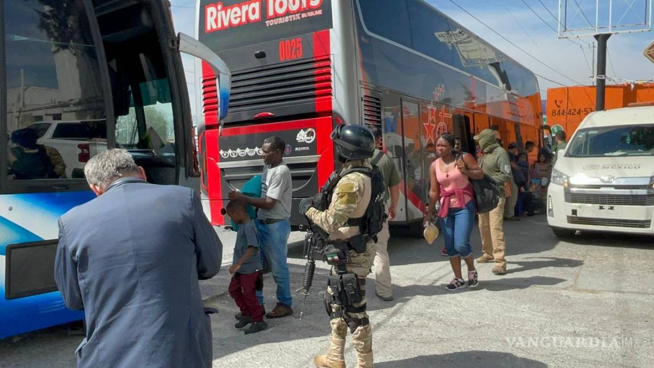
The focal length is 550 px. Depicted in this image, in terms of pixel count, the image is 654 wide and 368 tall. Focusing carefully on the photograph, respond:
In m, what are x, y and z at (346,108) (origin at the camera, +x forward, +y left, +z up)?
(7.33, -0.26, 1.00)

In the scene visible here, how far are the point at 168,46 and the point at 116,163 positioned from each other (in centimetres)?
298

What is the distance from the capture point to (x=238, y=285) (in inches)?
186

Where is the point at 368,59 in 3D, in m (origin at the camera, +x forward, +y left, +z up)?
(7.72, -0.58, 1.75)

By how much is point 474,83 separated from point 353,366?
9223mm

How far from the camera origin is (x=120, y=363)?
211 cm

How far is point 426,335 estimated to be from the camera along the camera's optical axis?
15.4ft

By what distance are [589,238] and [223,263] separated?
6.23 m

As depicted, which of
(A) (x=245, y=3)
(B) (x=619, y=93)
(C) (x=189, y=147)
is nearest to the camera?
(C) (x=189, y=147)

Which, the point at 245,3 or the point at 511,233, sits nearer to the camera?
the point at 245,3

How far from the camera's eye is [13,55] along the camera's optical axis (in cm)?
400

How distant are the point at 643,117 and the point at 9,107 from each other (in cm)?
965

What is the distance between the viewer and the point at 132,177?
7.69ft

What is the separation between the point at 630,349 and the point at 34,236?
4.64m

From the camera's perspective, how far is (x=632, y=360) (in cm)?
410

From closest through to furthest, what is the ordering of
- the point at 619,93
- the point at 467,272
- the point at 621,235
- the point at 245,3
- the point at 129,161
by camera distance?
1. the point at 129,161
2. the point at 467,272
3. the point at 245,3
4. the point at 621,235
5. the point at 619,93

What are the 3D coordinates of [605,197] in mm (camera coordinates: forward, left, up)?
(8500, -4313, -207)

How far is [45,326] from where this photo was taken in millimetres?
4180

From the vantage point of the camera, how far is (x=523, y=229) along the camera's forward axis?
35.6 ft

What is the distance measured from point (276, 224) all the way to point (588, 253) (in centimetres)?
549

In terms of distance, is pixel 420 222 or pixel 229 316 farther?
pixel 420 222

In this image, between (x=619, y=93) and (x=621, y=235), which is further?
(x=619, y=93)

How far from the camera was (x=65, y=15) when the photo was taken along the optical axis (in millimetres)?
4336
